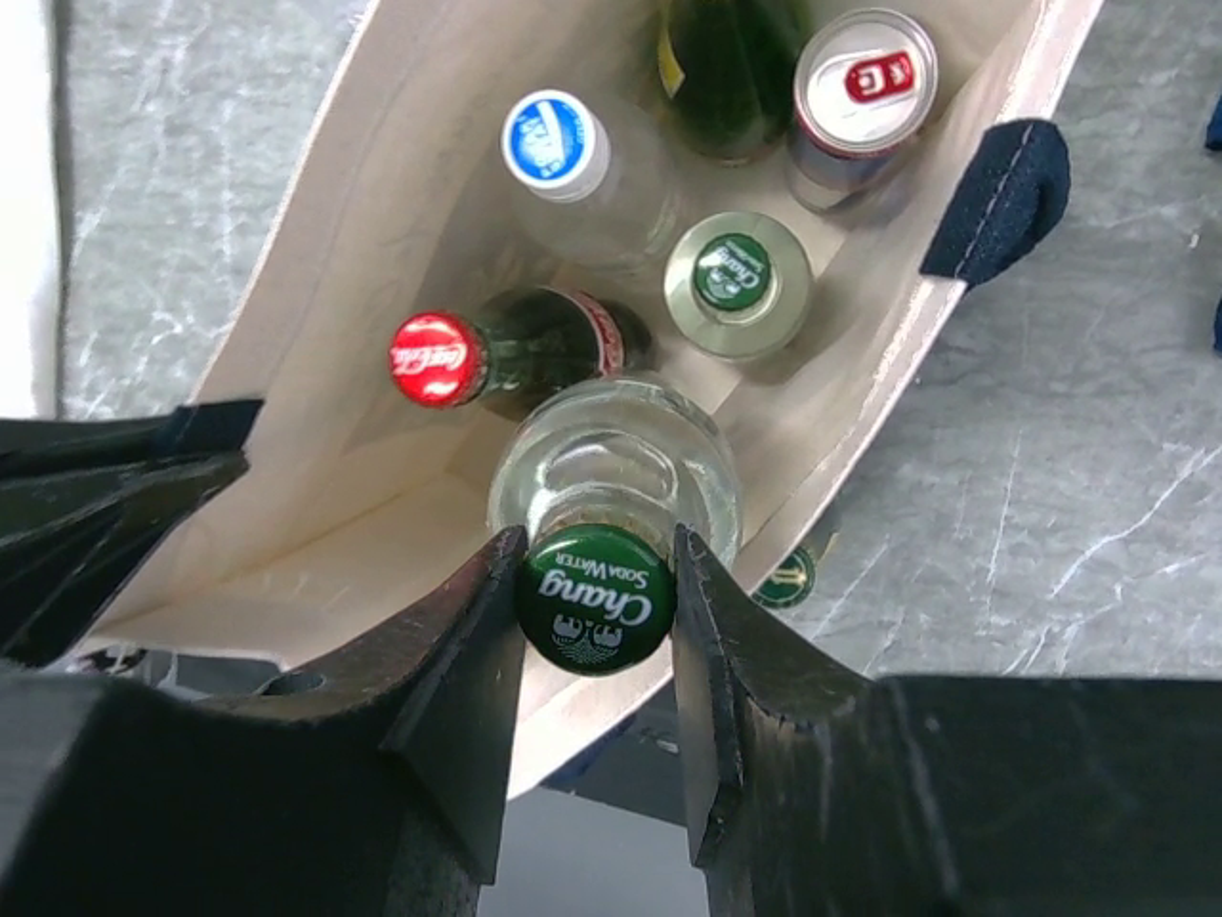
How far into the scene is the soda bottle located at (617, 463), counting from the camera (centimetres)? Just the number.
15.8
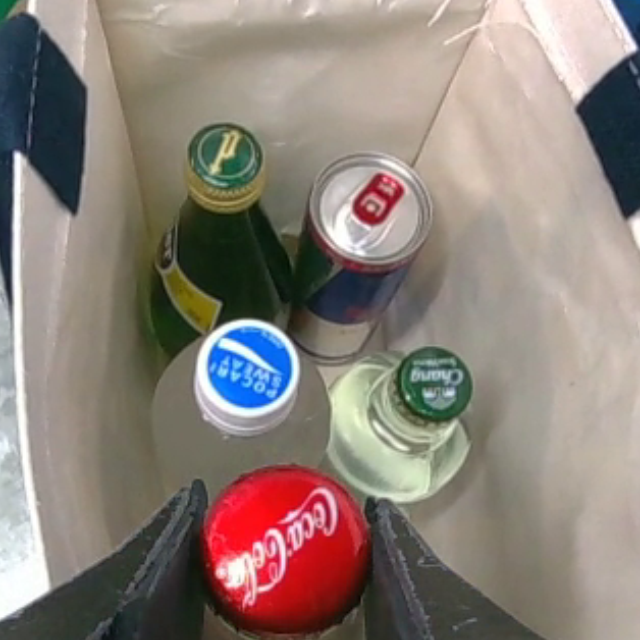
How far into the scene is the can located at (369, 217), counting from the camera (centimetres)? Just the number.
33.2
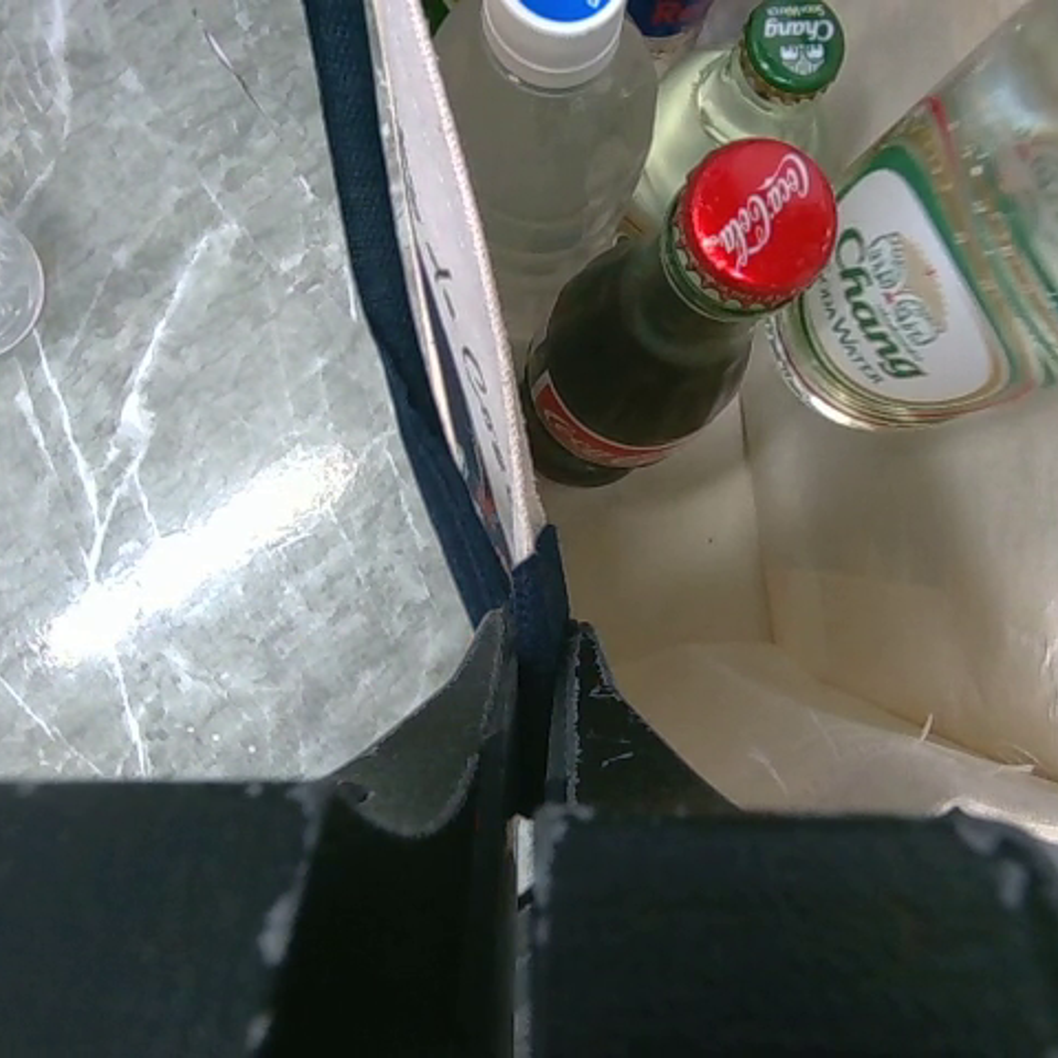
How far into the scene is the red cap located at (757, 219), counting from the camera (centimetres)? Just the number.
14.0
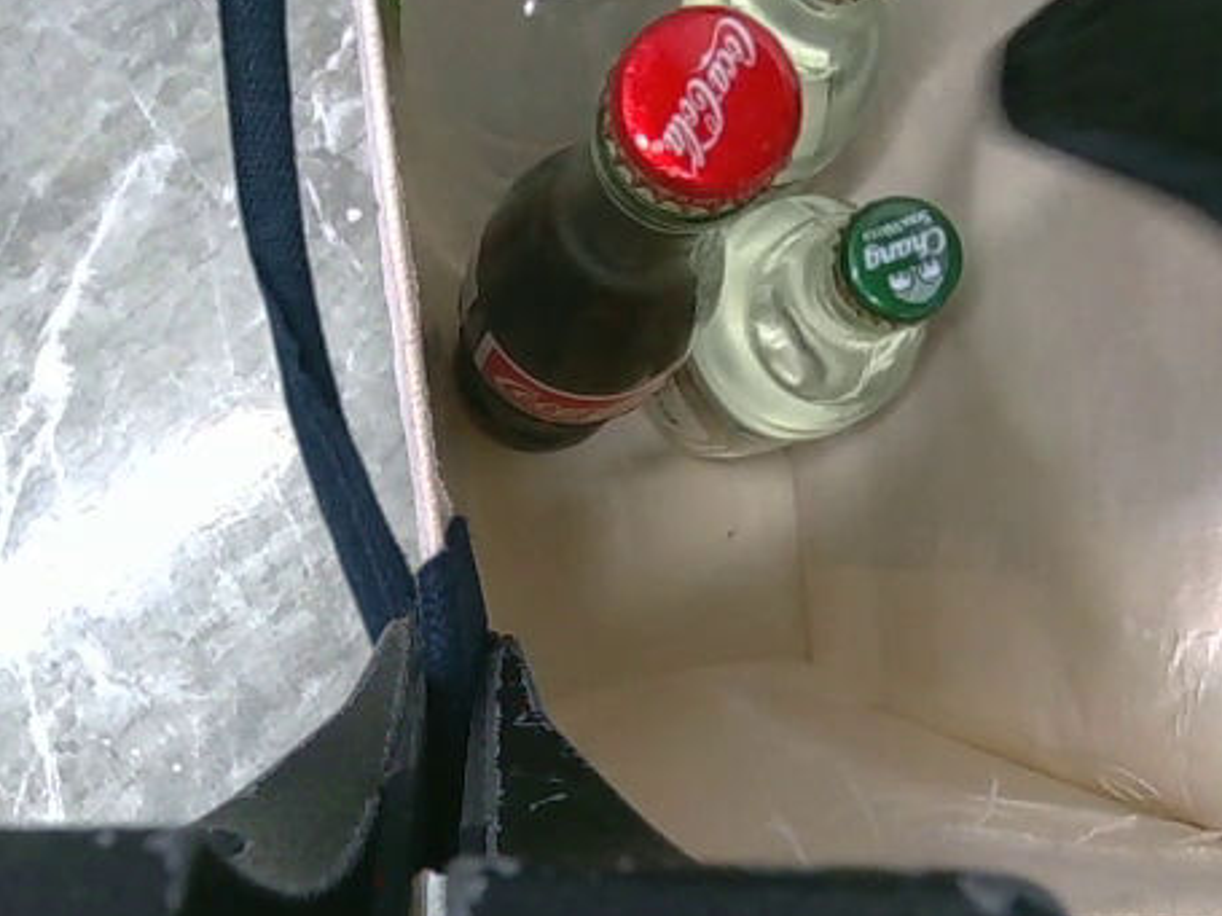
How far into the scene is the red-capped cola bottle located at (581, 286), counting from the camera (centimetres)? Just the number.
19.4
